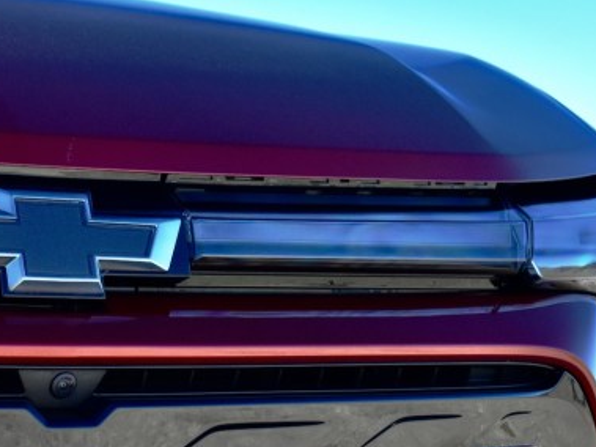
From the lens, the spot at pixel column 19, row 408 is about 1.70 m away.
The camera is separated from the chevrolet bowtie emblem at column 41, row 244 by 1.71 m.
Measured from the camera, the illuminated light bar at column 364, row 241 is 1.88 m away.
